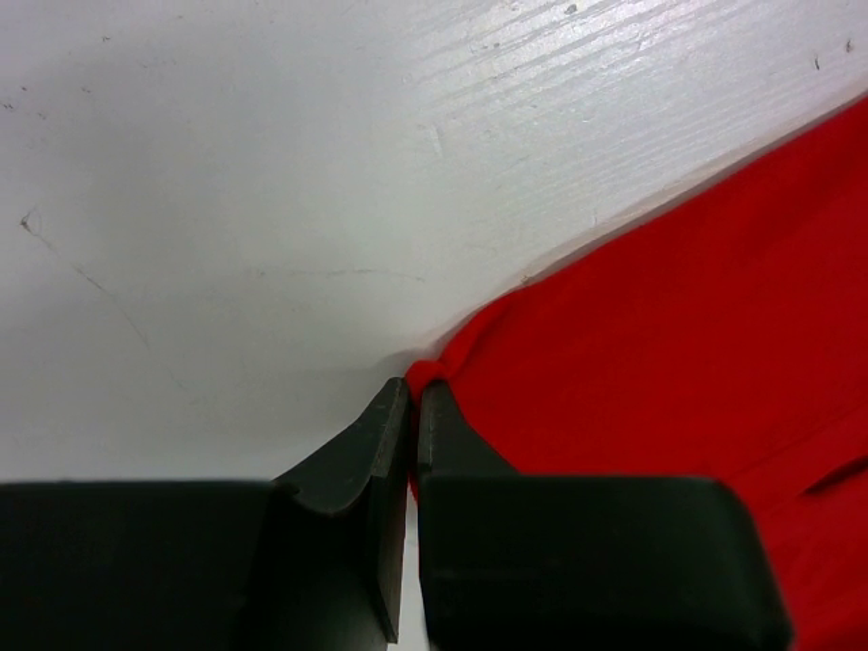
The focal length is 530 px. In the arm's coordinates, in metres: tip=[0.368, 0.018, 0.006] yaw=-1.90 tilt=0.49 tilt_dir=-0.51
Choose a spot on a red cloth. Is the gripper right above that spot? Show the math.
Red cloth: at (700, 346)
Going straight down, the gripper lands at: (416, 386)
Error right in the picture ≈ 0.083 m
Error up in the picture ≈ 0.009 m
Picture right, in the arm's axes = (cos(yaw), sin(yaw)) = (cos(-1.90), sin(-1.90)) = (-0.323, -0.946)
Picture up, in the arm's axes = (-sin(yaw), cos(yaw)) = (0.946, -0.323)
Move = error right * picture right + error up * picture up = 0.083 * (-0.323, -0.946) + 0.009 * (0.946, -0.323) = (-0.018, -0.081) m
Goal = tip + move = (0.368, 0.018) + (-0.018, -0.081) = (0.350, -0.063) m
Length of the move = sqrt((-0.018)^2 + (-0.081)^2) = 0.083 m
Lined up (within 0.02 m)? 0.083 >= 0.02, so no
